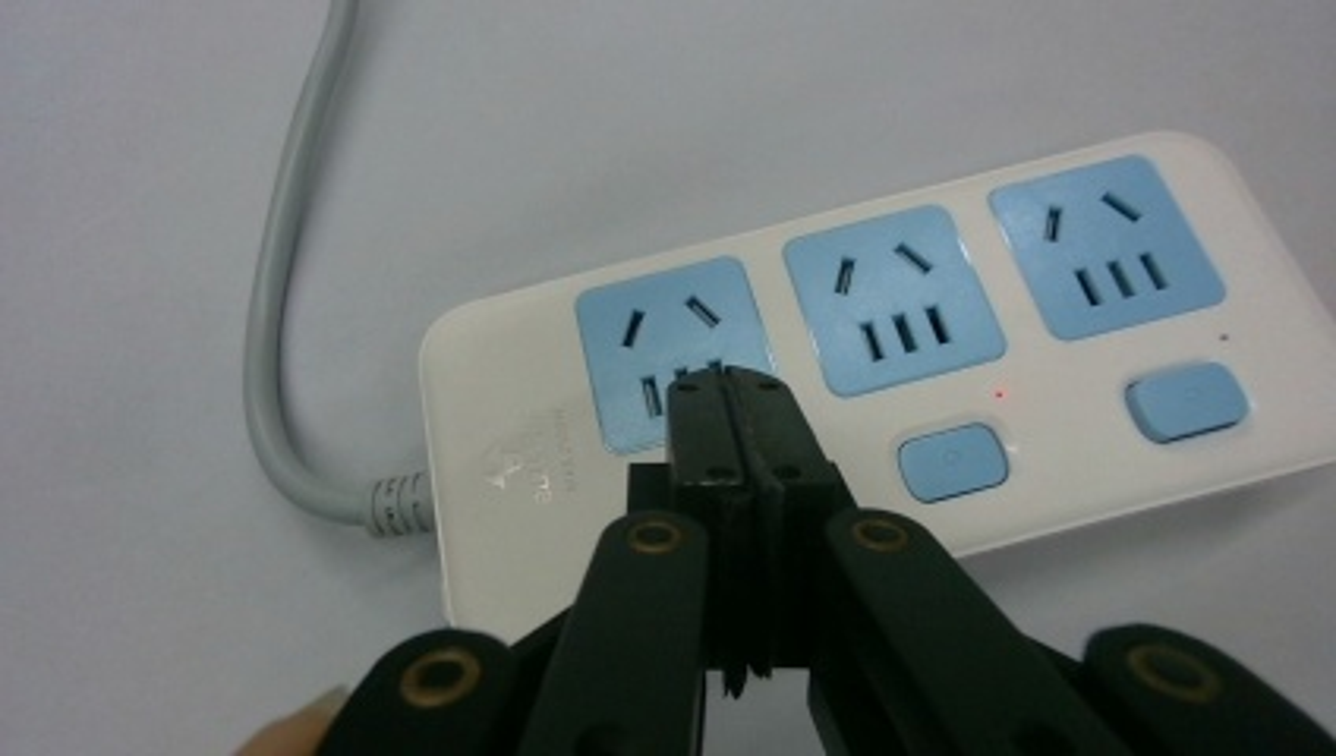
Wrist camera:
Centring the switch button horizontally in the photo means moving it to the left.
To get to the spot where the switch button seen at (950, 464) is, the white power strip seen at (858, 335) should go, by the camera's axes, 0.014 m right, 0.023 m down and 0.009 m back.
